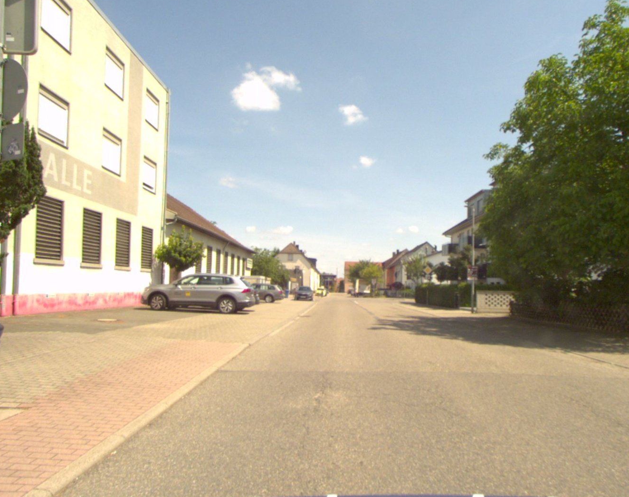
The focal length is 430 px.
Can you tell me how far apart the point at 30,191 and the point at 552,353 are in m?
12.0

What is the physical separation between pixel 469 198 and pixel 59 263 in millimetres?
40297

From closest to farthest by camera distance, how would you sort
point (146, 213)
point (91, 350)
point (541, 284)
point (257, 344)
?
point (91, 350)
point (257, 344)
point (541, 284)
point (146, 213)

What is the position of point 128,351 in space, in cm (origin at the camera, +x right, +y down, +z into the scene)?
(-361, 204, 846)

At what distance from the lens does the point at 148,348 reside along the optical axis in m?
8.87

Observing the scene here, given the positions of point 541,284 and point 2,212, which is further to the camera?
point 541,284

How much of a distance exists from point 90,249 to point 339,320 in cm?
999

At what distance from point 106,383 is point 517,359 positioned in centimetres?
769

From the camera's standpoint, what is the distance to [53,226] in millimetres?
14876

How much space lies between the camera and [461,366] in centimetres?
767

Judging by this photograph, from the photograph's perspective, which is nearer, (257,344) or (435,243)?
(257,344)

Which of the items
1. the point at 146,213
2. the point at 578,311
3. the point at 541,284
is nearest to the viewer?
the point at 578,311

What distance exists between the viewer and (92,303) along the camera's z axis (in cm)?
1658

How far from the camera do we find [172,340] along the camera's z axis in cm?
1004

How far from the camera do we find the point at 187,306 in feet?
58.0

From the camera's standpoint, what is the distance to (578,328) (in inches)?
575

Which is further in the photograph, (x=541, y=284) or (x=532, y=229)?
(x=541, y=284)

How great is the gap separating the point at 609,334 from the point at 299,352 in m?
10.1

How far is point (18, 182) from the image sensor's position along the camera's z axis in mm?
8416

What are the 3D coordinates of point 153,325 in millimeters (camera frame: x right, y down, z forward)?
(-4785, 2357, 13023)

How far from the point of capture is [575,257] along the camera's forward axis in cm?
1198

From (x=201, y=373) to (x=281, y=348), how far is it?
3.03m

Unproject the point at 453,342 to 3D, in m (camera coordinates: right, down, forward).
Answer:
(3.68, 2.49, 11.10)
